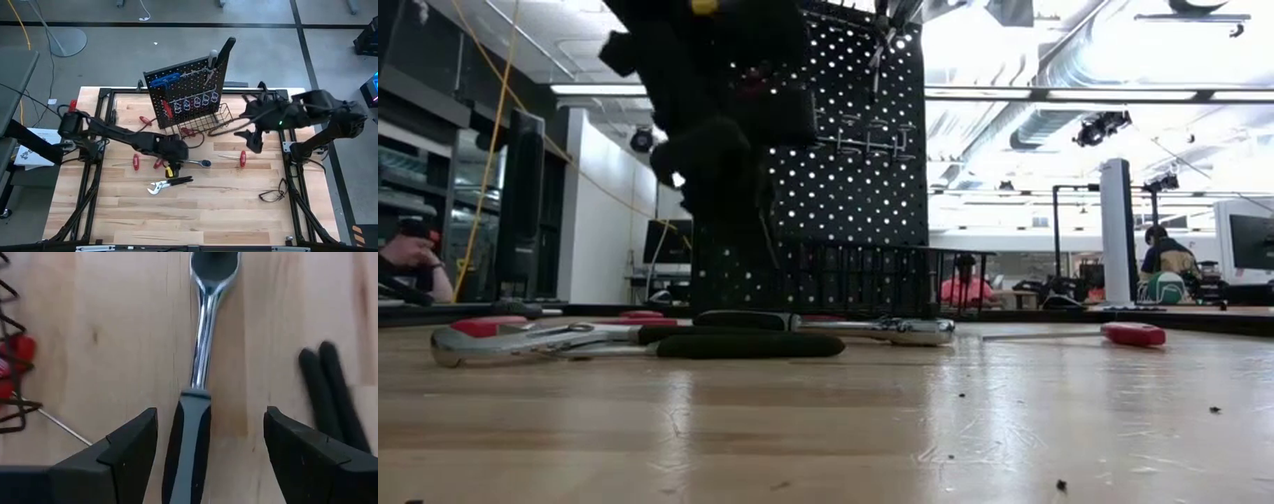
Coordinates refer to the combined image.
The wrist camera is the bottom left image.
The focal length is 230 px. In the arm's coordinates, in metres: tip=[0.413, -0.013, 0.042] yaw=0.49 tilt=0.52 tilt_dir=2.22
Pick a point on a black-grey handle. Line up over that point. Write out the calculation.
Black-grey handle: at (186, 444)
Going straight down, the gripper lands at: (212, 419)
Error right in the picture ≈ -0.016 m
Error up in the picture ≈ -0.014 m
Picture right, in the arm's axes = (cos(yaw), sin(yaw)) = (cos(0.49), sin(0.49)) = (0.882, 0.471)
Picture up, in the arm's axes = (-sin(yaw), cos(yaw)) = (-0.471, 0.882)
Move = error right × picture right + error up × picture up = -0.016 × (0.882, 0.471) + (-0.014) × (-0.471, 0.882) = (-0.008, -0.020) m
Target = tip + move = (0.413, -0.013) + (-0.008, -0.020) = (0.405, -0.033) m
Distance to move = √((-0.008)² + (-0.020)²) = 0.022 m
Lined up already (within 0.02 m)? 0.022 ≥ 0.02, so no
